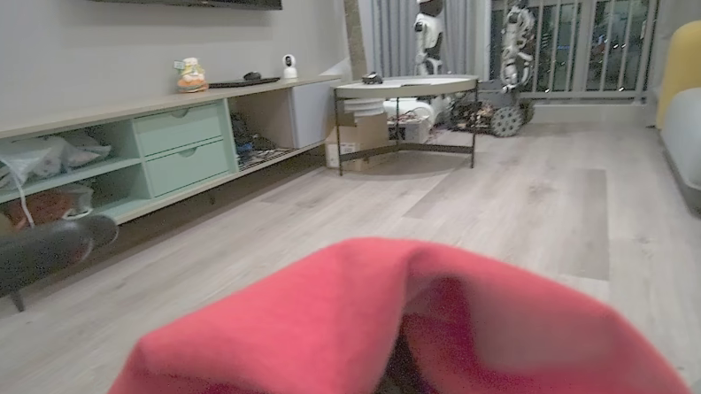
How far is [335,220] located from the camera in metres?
1.76

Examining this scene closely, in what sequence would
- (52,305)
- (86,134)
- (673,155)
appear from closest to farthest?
1. (52,305)
2. (86,134)
3. (673,155)

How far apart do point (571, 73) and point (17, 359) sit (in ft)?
12.20

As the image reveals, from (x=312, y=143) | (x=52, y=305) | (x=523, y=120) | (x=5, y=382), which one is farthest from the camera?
(x=523, y=120)

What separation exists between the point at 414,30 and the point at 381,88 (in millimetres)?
1529

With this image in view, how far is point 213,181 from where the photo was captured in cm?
184.4

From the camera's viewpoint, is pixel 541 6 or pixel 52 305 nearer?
pixel 52 305

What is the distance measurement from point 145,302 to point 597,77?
3423mm

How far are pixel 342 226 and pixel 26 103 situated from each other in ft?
3.92

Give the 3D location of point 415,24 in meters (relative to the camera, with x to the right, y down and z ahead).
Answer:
(0.477, -1.261, 3.282)

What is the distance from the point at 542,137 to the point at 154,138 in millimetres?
2361

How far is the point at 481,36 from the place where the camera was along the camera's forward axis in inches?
135.10

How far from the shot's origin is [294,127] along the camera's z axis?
89.30 inches

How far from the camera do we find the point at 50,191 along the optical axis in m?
1.45

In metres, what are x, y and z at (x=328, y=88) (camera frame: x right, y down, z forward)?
(-0.119, -0.600, 2.465)

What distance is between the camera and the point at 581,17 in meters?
3.30

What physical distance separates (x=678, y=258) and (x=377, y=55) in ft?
9.19

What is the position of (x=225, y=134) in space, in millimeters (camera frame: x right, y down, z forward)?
(-528, -264, 1868)

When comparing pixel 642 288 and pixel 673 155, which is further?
pixel 673 155

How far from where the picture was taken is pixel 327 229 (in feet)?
5.55

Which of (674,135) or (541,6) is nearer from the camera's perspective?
(674,135)

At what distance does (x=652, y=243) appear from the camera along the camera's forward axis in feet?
4.55

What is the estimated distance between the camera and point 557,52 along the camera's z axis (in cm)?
344.5
